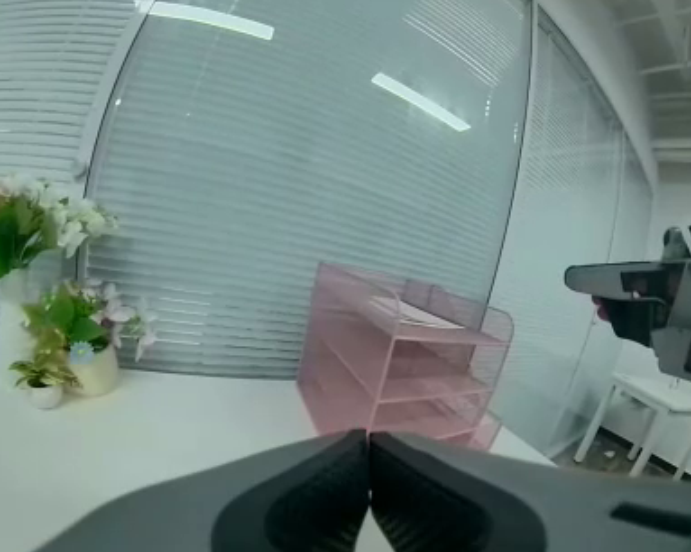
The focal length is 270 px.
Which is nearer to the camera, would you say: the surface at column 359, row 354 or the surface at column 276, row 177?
the surface at column 359, row 354
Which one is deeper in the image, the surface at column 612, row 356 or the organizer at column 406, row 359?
the surface at column 612, row 356
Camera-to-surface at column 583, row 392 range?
143.9 cm
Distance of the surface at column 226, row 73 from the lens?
49.7 cm
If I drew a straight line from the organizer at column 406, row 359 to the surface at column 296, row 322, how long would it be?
28.2 cm
